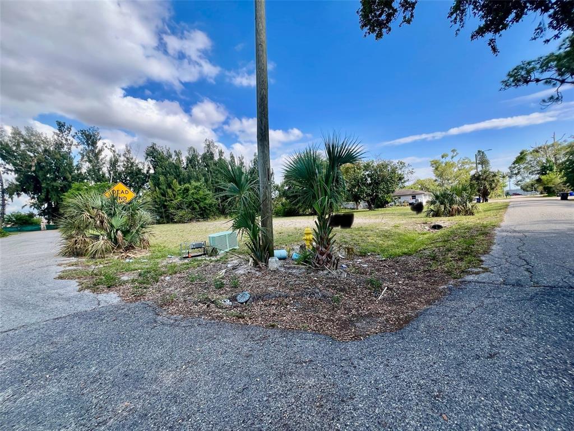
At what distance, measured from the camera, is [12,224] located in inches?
1062

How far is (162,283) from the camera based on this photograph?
14.8 ft

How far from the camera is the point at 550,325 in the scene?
2.27 metres

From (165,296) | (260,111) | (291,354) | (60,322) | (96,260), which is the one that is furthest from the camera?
(96,260)

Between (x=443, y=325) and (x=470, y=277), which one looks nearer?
(x=443, y=325)

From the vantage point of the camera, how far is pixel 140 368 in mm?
2027

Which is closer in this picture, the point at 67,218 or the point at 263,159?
the point at 263,159

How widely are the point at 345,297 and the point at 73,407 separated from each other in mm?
2942

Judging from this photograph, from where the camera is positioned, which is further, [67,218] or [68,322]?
[67,218]

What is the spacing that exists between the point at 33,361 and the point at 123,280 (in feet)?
8.97

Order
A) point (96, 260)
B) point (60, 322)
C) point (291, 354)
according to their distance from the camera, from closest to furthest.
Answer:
point (291, 354) → point (60, 322) → point (96, 260)

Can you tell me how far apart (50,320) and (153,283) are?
1.52 meters

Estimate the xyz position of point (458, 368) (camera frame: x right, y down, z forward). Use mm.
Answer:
(1361, 1214, 1794)

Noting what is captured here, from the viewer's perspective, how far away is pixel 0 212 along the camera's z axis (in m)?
25.9

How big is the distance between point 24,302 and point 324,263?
17.1 feet

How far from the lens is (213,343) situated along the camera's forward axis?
237 cm

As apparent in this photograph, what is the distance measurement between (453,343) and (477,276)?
2.43 meters

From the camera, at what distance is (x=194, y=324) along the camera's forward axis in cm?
280

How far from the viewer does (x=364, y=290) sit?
3.57 m

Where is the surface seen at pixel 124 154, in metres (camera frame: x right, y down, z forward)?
(-25.69, -9.63, 35.72)

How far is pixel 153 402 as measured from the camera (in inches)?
64.5

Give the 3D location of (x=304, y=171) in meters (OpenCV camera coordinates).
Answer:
(0.32, -0.82, 4.22)

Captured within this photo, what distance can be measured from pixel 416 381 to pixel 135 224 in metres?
9.76
